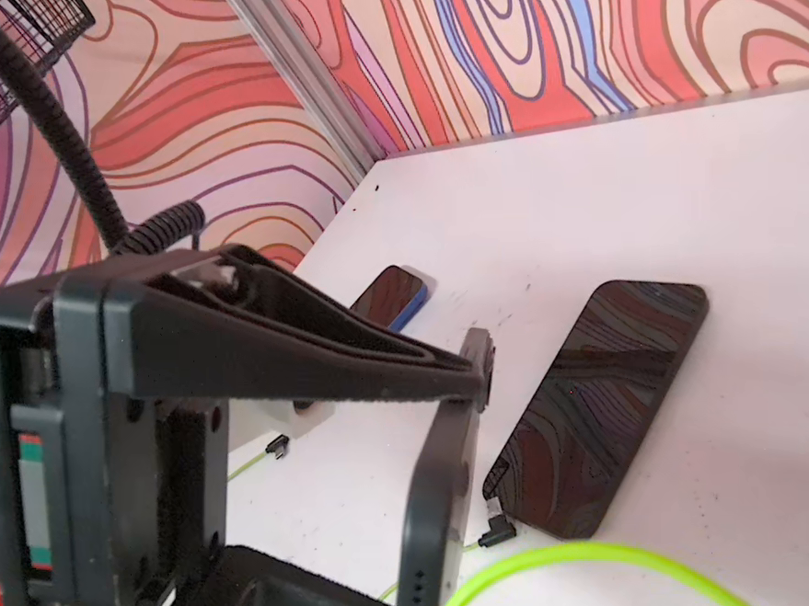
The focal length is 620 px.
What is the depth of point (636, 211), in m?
0.420
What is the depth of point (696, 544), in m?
0.265
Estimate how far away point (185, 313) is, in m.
0.127
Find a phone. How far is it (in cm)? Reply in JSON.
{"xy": [557, 472], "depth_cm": 32.3}
